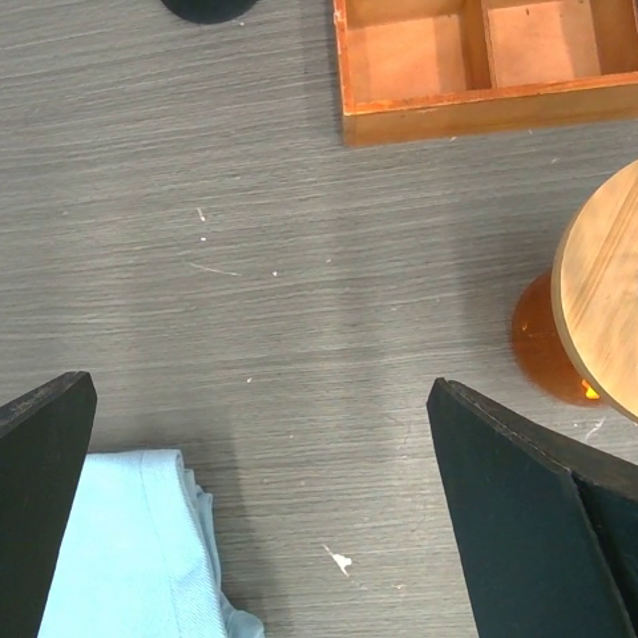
### How big is the sideways gap from the hand to the blue cloth at pixel [136, 581], and which way?
Left by 70mm

### How much approach distance remains between the fingertips and the blue cloth at pixel [136, 581]?
11mm

